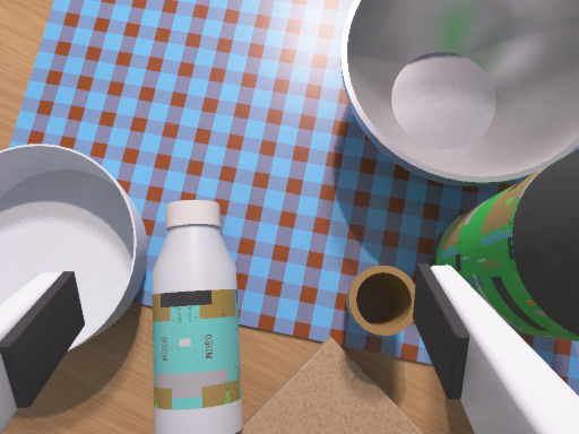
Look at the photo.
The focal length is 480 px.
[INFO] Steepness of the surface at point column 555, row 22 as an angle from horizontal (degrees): 69
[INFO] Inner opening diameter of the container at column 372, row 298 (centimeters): 2.7
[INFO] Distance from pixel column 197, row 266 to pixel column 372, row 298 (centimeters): 10.3
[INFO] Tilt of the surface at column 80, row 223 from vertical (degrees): 90
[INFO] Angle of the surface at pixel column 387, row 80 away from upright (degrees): 48
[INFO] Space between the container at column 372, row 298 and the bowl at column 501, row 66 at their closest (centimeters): 4.8
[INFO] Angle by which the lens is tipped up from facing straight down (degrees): 10
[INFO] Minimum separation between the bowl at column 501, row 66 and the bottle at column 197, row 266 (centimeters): 8.8
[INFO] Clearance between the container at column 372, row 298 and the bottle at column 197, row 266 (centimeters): 5.9
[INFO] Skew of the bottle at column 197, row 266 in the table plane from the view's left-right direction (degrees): 86
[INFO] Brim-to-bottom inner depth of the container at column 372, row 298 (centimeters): 4.6
